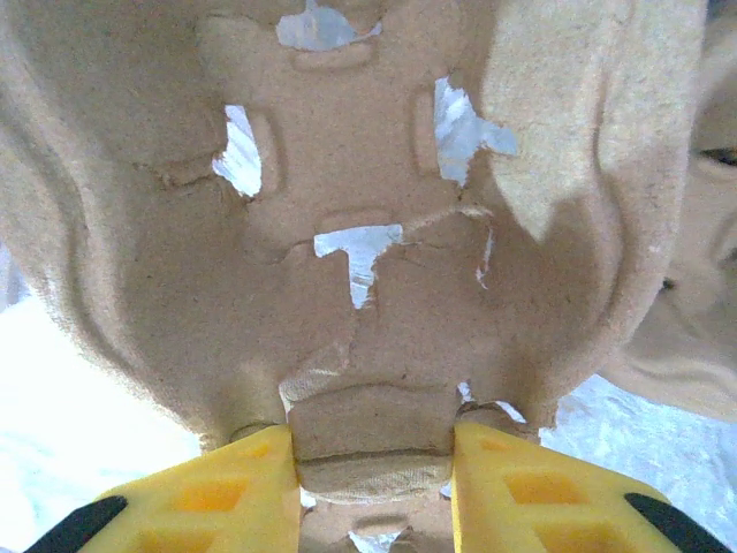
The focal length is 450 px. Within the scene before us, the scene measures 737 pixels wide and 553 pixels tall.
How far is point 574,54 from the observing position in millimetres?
70

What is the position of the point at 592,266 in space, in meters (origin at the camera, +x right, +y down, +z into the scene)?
(0.040, -0.002, 0.081)

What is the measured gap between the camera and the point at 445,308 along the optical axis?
10.1 centimetres

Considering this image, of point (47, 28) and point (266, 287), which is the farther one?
point (266, 287)

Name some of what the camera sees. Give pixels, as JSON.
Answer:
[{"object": "pulp cup carrier", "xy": [369, 230]}]

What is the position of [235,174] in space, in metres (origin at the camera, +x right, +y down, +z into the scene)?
(-0.050, -0.038, 0.166)

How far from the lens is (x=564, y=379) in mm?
89

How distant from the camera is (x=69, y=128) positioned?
0.067 meters

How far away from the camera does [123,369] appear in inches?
3.22

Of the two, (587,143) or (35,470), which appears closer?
(587,143)

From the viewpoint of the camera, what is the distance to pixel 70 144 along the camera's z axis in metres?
0.068

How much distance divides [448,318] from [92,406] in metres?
0.172

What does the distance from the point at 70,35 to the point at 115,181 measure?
0.071 ft

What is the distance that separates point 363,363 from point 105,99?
66mm

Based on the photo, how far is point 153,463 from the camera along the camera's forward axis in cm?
20.3

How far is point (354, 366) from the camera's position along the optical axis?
3.64 inches

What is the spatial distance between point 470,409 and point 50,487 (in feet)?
0.694

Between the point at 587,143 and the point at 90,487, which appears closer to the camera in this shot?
the point at 587,143
